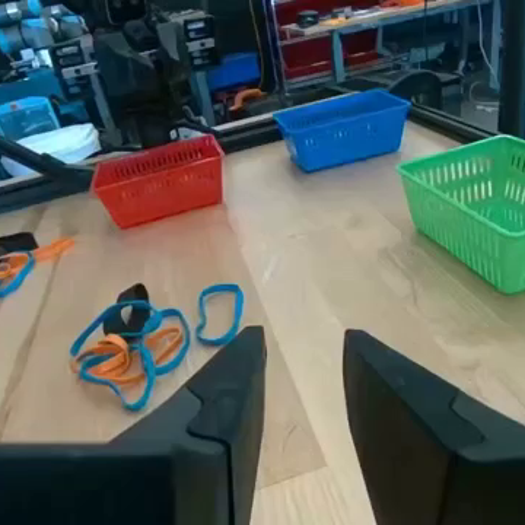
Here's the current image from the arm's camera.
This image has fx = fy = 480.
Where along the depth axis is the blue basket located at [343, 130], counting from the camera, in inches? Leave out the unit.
22

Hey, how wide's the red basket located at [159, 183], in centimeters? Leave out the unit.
14

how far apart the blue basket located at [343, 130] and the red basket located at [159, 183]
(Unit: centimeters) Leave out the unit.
22

